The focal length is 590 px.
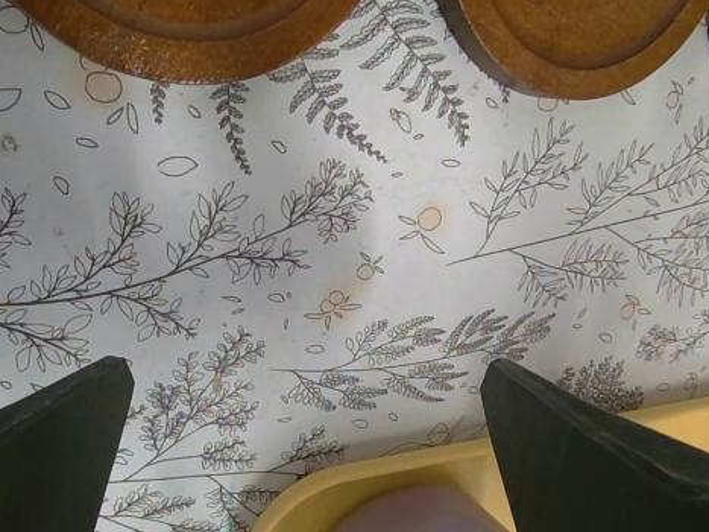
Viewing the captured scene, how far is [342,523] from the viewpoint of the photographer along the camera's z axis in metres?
0.214

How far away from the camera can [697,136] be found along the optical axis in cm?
23.5

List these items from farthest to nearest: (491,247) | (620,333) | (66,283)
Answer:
1. (620,333)
2. (491,247)
3. (66,283)

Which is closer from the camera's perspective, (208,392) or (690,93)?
(208,392)

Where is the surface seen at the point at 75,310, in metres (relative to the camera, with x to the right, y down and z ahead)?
(-0.079, 0.013, 0.161)

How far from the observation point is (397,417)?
21.8cm

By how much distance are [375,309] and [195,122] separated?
0.084 meters

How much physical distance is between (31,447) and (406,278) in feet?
0.430

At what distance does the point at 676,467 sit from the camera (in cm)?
8.2

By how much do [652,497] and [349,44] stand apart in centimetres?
13.8

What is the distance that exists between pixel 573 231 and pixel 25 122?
0.183 meters

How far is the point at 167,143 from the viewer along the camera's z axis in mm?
159

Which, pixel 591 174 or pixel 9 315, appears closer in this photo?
pixel 9 315

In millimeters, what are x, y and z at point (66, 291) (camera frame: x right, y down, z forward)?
(-80, 7, 159)

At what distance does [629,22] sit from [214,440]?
18.9 cm

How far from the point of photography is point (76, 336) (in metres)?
0.163

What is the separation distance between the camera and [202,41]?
145 millimetres

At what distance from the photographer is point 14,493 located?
89 mm

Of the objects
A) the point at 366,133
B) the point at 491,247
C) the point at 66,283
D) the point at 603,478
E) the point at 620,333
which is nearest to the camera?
the point at 603,478

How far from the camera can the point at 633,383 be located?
26.4 cm

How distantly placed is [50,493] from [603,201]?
0.203 m

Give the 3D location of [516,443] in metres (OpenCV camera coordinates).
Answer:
(0.035, 0.039, 0.128)

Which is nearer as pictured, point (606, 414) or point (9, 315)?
point (606, 414)
